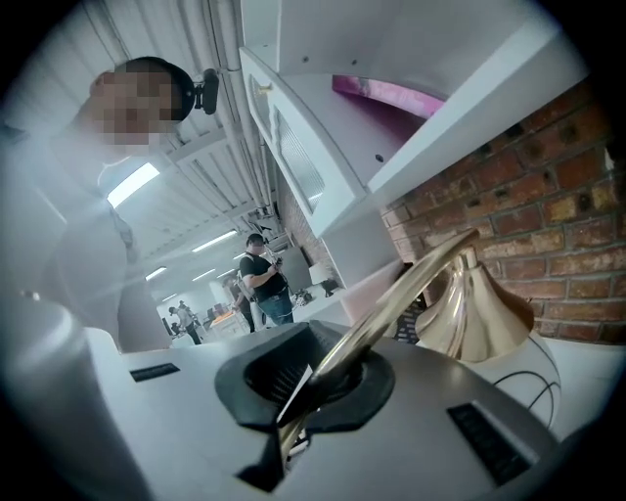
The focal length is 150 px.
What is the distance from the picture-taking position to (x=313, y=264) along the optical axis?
2497 millimetres

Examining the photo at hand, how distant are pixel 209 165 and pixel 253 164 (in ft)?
2.28

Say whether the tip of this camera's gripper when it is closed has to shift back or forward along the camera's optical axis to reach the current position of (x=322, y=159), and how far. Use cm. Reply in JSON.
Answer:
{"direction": "forward", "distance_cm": 9.9}

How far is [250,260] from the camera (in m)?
1.54

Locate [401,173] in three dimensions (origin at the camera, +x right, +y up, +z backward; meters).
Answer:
(0.097, 0.080, -0.133)

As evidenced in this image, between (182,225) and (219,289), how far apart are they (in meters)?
1.67

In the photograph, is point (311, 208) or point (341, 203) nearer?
point (341, 203)

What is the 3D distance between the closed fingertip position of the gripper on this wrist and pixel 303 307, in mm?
1562

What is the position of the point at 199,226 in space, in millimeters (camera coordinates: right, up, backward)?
(-2450, 480, -2778)

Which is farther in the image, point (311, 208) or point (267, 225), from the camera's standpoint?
point (267, 225)

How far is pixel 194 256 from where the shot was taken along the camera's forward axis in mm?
3013

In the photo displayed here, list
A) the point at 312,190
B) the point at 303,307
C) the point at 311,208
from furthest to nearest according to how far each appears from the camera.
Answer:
the point at 303,307
the point at 311,208
the point at 312,190

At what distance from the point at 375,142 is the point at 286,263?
252.2cm

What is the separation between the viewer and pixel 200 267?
9.993 ft

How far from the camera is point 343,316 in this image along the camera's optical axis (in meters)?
1.02

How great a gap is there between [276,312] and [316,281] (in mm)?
607

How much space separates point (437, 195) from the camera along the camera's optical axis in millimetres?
325

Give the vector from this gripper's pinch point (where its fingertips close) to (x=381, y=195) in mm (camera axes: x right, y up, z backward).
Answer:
(120, 137, -105)

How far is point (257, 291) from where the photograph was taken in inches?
61.28

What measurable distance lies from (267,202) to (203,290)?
2.60 metres

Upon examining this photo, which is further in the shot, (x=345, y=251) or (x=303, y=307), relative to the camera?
(x=303, y=307)

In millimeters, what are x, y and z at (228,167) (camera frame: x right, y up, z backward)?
(-1251, 1231, -1918)

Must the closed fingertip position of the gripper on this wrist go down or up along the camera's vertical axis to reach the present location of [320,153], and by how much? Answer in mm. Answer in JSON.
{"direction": "up", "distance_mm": 196}

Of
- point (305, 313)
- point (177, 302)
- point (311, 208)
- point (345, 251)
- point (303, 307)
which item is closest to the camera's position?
point (311, 208)

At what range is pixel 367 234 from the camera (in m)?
0.48

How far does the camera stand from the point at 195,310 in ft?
9.76

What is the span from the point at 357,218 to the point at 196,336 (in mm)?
4643
